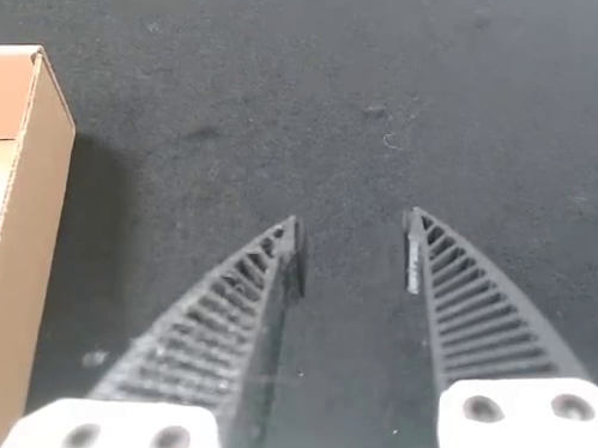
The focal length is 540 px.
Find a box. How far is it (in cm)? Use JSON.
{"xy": [10, 205], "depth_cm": 17.3}
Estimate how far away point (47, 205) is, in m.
0.210
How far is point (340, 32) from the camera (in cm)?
31.8
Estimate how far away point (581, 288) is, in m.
0.226
